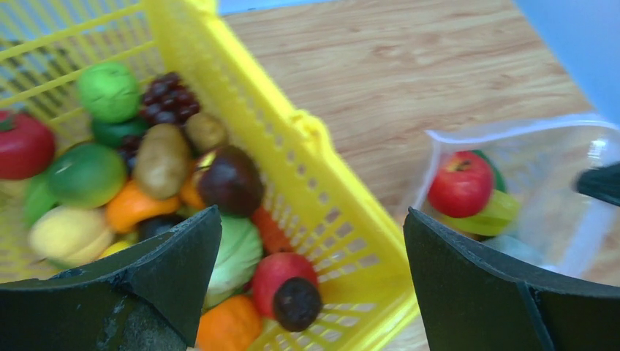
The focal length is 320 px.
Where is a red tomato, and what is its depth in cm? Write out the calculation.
Location: (26, 138)
Edge pixels: (27, 115), (27, 178)
Apparent size = 178 - 115 = 63 px
True size ≈ 7.1 cm
Distance from the camera = focal length * true size / apparent size = 320 * 7.1 / 63 = 36.1 cm
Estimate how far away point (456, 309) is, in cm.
9.6
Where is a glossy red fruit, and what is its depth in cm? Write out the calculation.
Location: (283, 266)
Edge pixels: (253, 298), (308, 261)
Apparent size = sqrt((308 - 253)^2 + (298 - 261)^2) = 66 px
True size ≈ 7.3 cm
Distance from the camera = focal length * true size / apparent size = 320 * 7.3 / 66 = 35.4 cm
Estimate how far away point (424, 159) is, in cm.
51.8
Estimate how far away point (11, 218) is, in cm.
36.7
